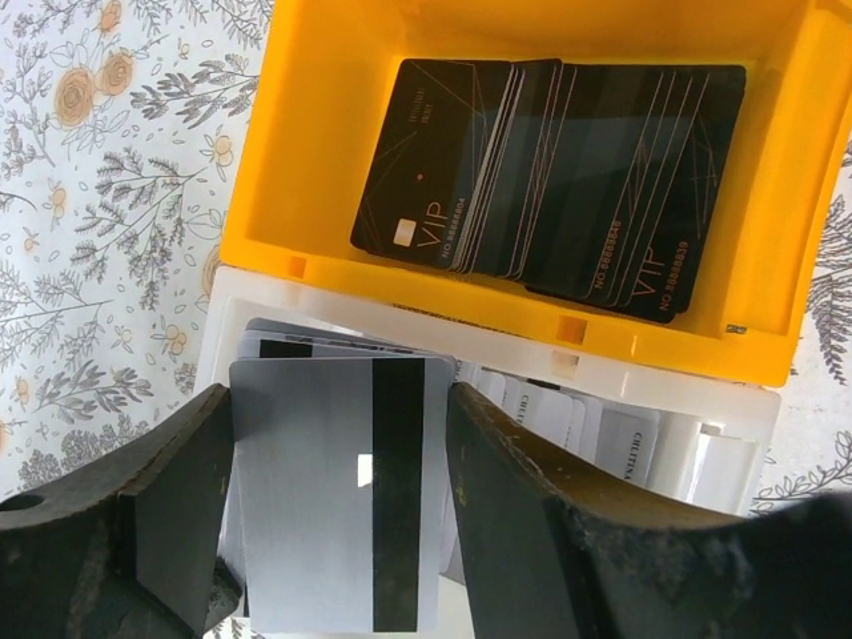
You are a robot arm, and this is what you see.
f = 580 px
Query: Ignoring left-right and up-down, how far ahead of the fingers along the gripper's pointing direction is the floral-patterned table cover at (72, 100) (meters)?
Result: approximately 0.271 m
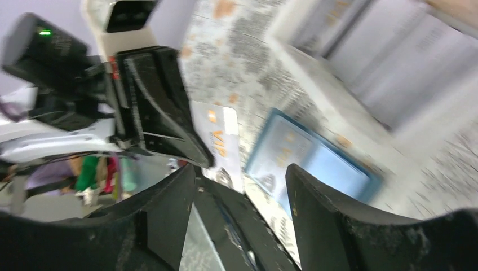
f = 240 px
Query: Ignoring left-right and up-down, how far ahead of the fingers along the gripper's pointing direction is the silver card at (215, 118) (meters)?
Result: approximately 0.068 m
